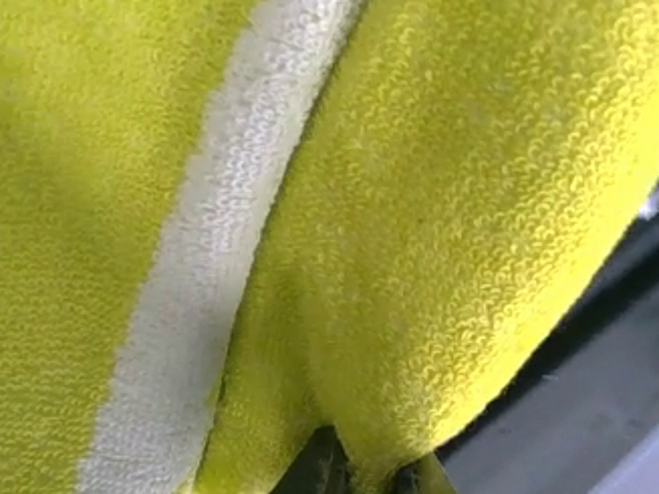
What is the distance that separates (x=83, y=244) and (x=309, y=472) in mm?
47

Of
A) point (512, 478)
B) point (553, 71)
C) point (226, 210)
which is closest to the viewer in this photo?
point (553, 71)

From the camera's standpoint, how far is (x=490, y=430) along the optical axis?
0.847 ft

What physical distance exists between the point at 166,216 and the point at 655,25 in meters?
0.074

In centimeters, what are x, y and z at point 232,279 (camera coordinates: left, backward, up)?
(1.6, -13.1, -0.6)

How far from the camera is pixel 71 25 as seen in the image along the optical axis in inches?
4.23

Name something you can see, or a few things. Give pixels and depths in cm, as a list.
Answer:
- towel [341, 156]: 11.8 cm

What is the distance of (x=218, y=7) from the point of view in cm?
11.5

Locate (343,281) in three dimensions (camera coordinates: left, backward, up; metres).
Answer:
(-0.002, -0.120, -0.005)

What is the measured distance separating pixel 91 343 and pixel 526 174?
0.231 feet

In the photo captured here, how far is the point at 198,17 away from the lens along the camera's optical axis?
115mm

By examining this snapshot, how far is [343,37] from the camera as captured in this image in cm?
11.8

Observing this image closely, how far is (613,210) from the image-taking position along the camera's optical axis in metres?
0.108

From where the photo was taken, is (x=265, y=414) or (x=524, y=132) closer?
(x=524, y=132)

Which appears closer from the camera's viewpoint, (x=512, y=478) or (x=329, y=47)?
(x=329, y=47)

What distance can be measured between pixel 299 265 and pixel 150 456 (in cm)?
4.4

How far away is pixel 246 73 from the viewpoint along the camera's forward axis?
11.8cm

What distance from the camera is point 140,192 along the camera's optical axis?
12.0 cm
